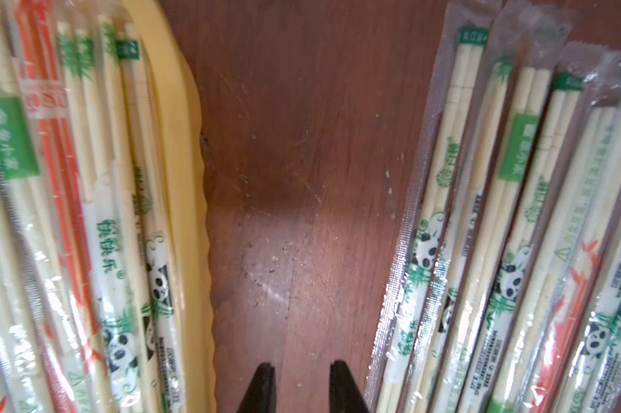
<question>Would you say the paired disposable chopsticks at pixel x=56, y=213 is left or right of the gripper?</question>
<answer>Left.</answer>
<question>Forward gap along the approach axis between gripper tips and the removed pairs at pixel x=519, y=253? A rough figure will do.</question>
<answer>7 centimeters.</answer>
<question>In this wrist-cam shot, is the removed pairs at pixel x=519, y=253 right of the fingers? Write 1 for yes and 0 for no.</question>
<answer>1</answer>
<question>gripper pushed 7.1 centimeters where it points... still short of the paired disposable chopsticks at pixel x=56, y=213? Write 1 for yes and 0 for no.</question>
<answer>0</answer>
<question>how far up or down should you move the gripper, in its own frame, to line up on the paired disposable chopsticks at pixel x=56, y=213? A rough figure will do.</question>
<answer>Up 3 centimeters.</answer>
